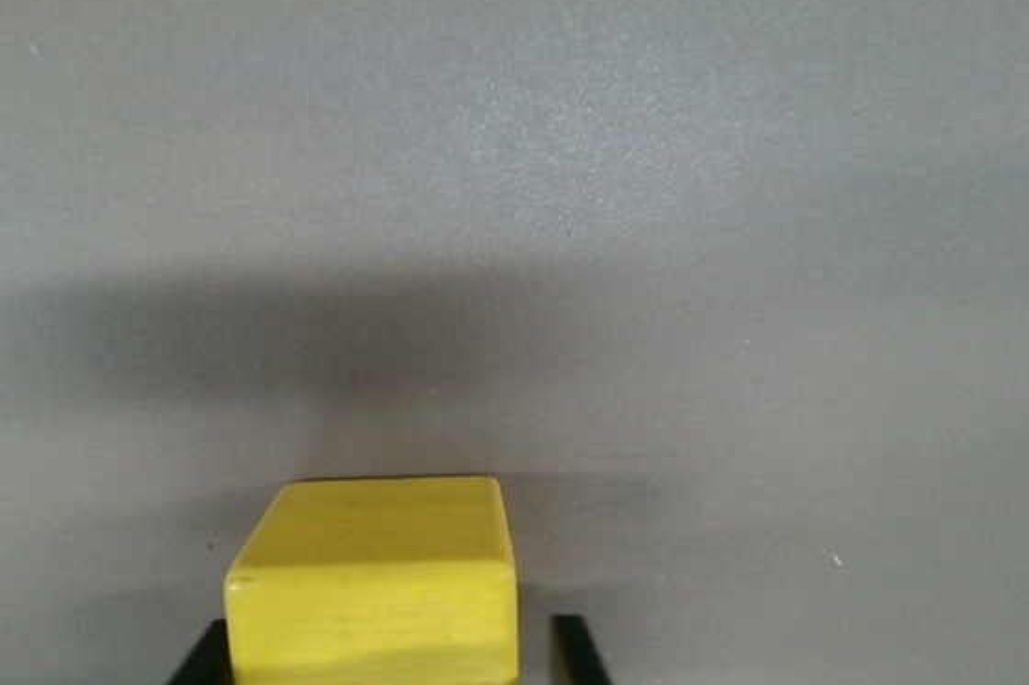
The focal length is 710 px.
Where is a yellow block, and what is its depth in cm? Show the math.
Position in the image: (370, 590)
Opposite edges: (231, 651), (516, 642)
Apparent span = sqrt((516 - 231)^2 + (651 - 642)^2) = 285 px
Actual span ≈ 4.8 cm
Distance = focal length * actual span / apparent span = 710 * 4.8 / 285 = 12.0 cm
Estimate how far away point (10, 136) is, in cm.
14.8
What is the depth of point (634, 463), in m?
0.162
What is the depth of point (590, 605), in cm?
16.9
